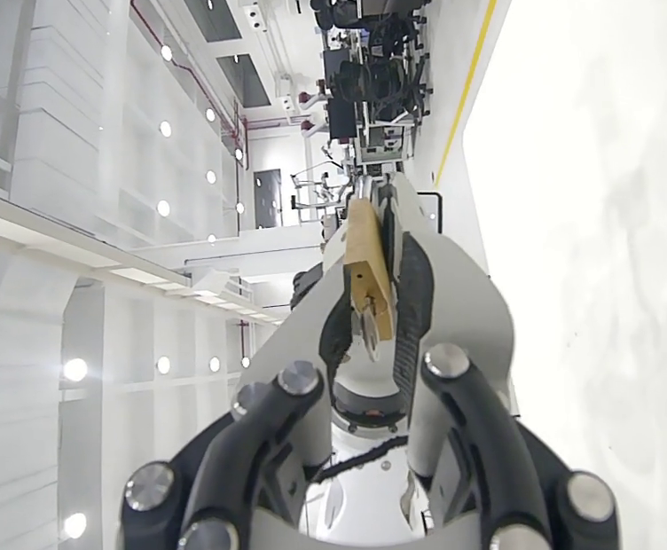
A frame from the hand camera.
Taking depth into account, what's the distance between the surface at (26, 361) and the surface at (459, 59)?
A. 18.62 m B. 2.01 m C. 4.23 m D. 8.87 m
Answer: C
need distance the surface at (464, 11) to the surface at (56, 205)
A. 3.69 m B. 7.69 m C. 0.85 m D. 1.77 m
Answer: A
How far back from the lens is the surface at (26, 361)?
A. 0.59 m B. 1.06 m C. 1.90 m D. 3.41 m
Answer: D
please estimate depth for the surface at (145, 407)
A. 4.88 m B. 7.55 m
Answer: A
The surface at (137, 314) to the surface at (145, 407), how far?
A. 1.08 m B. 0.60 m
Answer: A
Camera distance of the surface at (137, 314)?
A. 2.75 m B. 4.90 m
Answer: B
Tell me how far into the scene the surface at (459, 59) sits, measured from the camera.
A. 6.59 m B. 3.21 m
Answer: B
